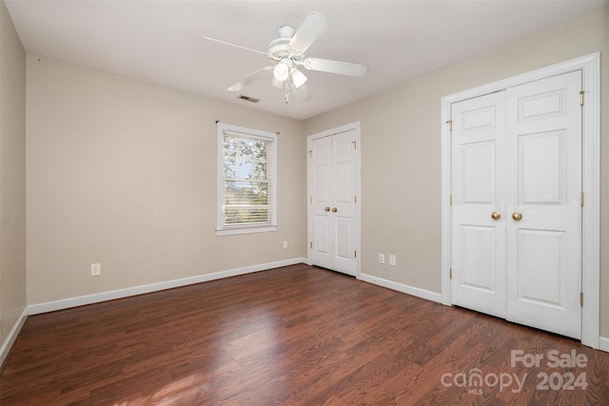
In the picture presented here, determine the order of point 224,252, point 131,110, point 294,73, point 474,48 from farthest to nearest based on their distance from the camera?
point 224,252
point 131,110
point 474,48
point 294,73

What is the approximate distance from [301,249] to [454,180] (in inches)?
111

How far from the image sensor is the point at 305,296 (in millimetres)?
3291

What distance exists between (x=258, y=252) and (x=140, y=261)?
164 centimetres

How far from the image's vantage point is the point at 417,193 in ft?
10.7

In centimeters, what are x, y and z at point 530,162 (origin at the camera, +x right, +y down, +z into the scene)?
(198, -36, 243)

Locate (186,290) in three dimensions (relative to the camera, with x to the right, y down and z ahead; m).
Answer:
(-1.50, 1.11, 3.50)

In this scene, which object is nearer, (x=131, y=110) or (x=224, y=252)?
(x=131, y=110)

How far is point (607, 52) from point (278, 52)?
2.46 metres

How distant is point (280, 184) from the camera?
4.64 m

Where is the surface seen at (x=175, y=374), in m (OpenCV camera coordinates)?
(-0.85, 1.13, 1.82)

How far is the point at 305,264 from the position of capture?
16.0ft

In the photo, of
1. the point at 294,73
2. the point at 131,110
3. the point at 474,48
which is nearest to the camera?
the point at 294,73

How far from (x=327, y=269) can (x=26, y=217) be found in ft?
12.1

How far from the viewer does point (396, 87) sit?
3.46m

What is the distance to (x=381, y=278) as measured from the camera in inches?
144

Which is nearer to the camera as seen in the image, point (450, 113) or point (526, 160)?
point (526, 160)

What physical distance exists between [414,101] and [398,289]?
229cm

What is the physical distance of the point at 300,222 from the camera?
4.93 meters

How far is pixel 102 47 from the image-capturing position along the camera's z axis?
2.58 meters

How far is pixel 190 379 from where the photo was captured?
5.77 ft

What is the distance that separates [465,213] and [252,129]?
10.3ft

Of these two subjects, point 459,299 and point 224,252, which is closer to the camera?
point 459,299
